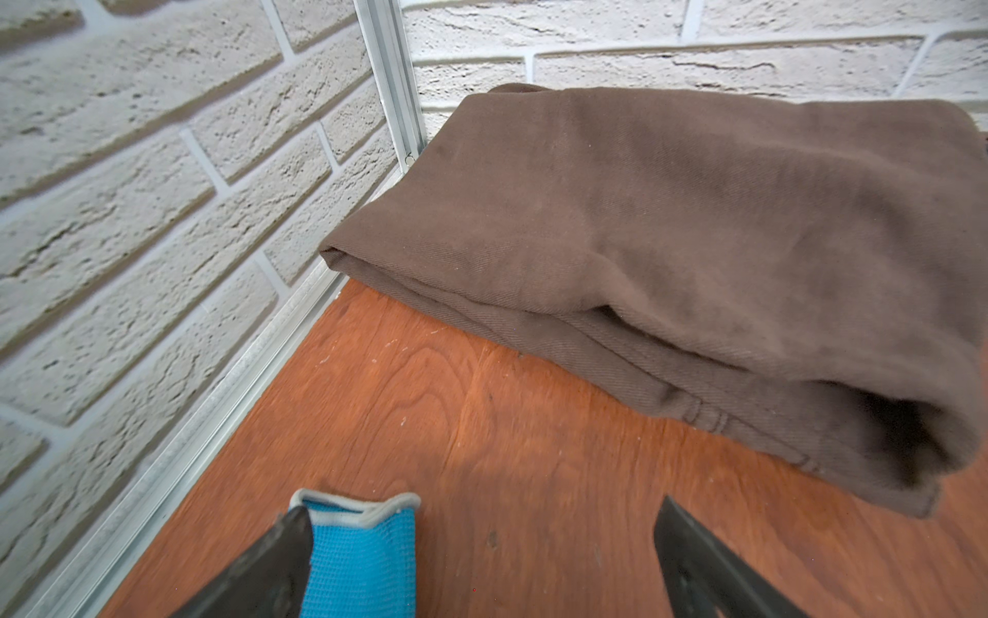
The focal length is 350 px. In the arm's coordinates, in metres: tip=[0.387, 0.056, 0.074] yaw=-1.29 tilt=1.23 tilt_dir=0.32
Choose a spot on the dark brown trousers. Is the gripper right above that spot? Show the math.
Dark brown trousers: at (668, 240)
Spot straight below the gripper: (505, 562)
Gap right in the picture: about 0.102 m
Gap up in the picture: about 0.136 m
Picture right, in the arm's axes = (cos(yaw), sin(yaw)) = (cos(-1.29), sin(-1.29)) = (0.277, -0.961)
Picture up, in the arm's axes = (-sin(yaw), cos(yaw)) = (0.961, 0.277)
Move = gap right * picture right + gap up * picture up = 0.102 * (0.277, -0.961) + 0.136 * (0.961, 0.277) = (0.159, -0.060) m
New position = tip + move = (0.387, 0.056) + (0.159, -0.060) = (0.546, -0.004) m
Length of the move = sqrt(0.159^2 + (-0.060)^2) = 0.170 m
Lined up (within 0.02 m)? 0.170 >= 0.02, so no
